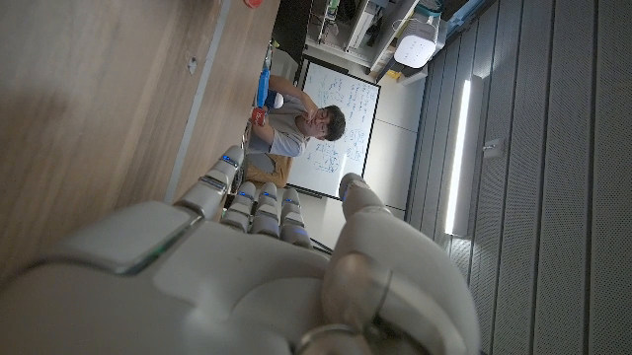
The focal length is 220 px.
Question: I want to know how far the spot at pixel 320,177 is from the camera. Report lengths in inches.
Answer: about 81.4 inches

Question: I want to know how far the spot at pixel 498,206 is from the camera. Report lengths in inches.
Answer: about 57.5 inches

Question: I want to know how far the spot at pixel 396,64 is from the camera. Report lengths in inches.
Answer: about 92.3 inches

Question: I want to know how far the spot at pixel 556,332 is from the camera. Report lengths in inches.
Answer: about 41.8 inches

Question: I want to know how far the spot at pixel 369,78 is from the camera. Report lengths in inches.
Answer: about 96.6 inches

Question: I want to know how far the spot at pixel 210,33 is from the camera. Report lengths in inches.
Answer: about 9.5 inches

